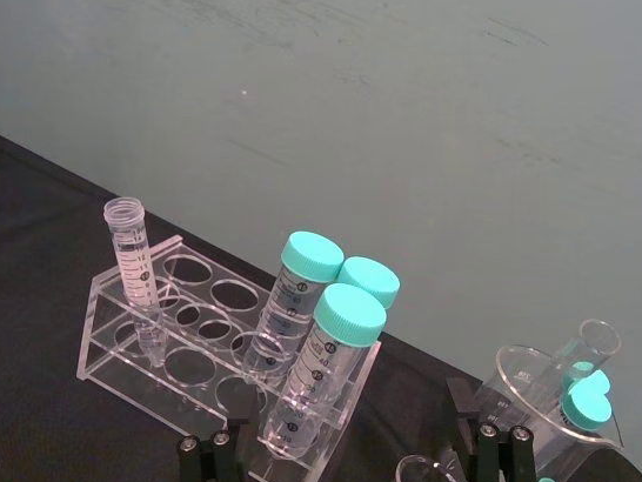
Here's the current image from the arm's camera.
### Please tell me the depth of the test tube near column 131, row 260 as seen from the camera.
9.3 inches

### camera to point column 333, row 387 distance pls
9.1 inches

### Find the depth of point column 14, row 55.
34.5 inches

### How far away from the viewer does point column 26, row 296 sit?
12.7 inches

